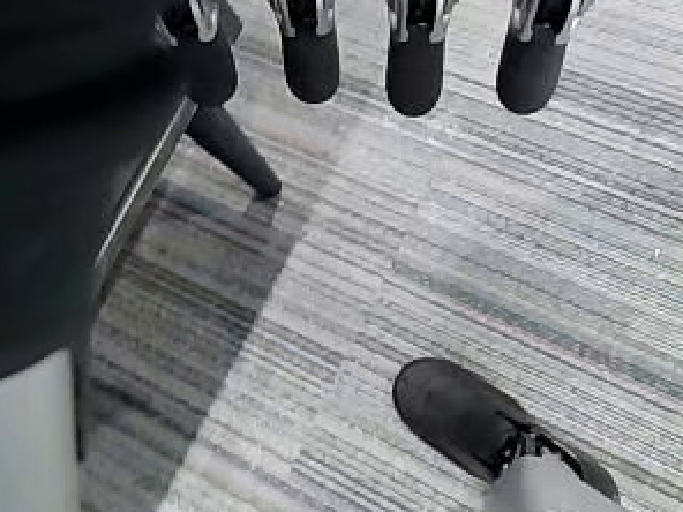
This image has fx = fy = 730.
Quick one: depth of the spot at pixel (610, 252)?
~57.3 centimeters

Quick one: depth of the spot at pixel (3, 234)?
~6.7 centimeters

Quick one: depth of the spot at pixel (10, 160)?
~6.3 centimeters

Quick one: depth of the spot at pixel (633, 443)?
~53.3 centimeters

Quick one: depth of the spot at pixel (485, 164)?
~61.7 centimeters

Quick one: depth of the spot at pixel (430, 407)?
~54.7 centimeters

